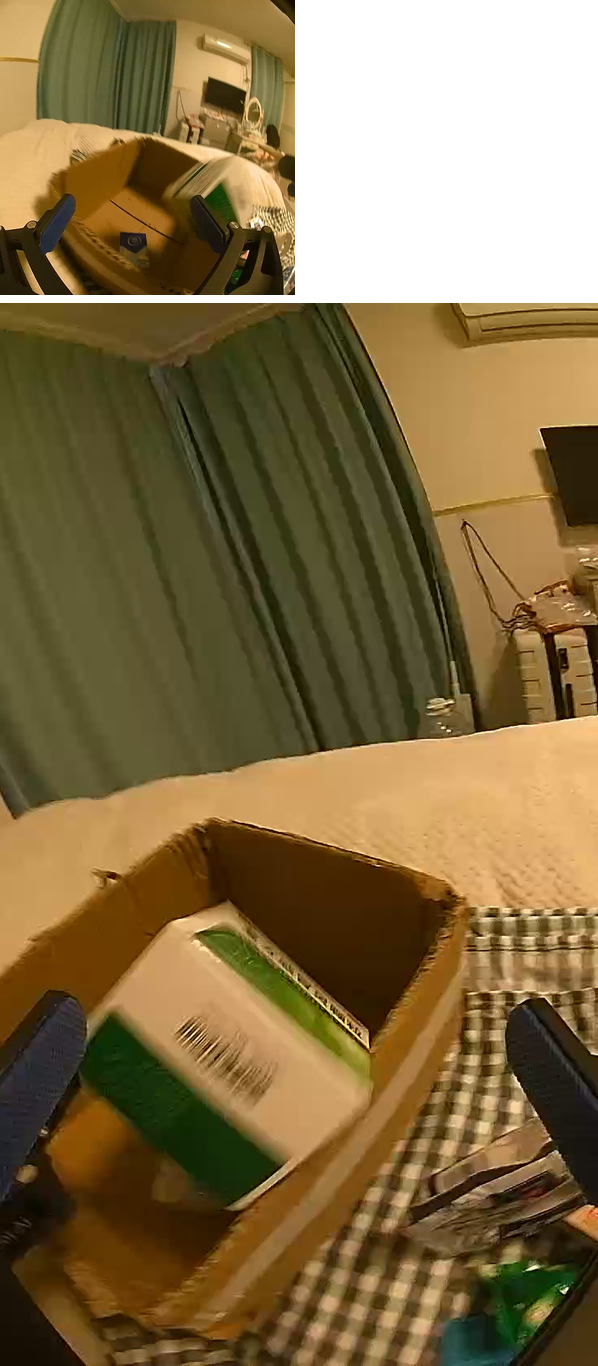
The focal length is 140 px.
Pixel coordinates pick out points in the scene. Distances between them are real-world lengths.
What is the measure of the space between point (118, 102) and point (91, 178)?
2.187 meters

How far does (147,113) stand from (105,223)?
2.127m

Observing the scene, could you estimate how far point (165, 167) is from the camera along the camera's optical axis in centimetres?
32.9

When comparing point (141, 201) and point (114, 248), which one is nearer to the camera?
point (114, 248)

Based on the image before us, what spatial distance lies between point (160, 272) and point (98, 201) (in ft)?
0.621

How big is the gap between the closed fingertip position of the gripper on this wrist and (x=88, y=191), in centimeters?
12.6

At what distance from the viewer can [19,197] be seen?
0.182m

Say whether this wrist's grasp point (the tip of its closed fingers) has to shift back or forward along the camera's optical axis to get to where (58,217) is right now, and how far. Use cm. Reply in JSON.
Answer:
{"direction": "back", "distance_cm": 6.0}

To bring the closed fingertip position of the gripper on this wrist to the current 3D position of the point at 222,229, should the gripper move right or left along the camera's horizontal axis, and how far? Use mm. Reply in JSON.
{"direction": "right", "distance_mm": 61}

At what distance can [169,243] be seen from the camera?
0.238 m

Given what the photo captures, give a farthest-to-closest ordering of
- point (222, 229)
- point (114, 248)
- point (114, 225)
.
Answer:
point (114, 225), point (114, 248), point (222, 229)

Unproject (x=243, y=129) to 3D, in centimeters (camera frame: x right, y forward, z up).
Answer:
(153.5, 182.6, 30.1)

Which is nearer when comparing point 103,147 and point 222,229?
point 222,229

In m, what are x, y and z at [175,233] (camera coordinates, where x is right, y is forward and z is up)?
(0.068, 0.262, -0.187)

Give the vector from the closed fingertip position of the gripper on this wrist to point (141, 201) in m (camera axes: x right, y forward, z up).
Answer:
(0.002, 0.197, -0.089)

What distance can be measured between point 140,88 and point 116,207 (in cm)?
214.1

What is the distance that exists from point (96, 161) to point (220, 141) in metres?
1.984

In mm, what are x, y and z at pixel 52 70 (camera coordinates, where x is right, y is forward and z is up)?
(-677, 742, 594)

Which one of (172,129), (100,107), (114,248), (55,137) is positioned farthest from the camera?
(172,129)

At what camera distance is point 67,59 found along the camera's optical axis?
85.3 cm

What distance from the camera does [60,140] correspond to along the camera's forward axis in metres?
0.479

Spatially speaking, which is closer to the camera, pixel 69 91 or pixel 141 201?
pixel 141 201

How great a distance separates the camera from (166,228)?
0.888 ft

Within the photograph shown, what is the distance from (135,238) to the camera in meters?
0.208

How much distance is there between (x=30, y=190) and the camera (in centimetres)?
21.9

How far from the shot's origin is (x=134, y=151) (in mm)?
318

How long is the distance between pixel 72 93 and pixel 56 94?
235 millimetres
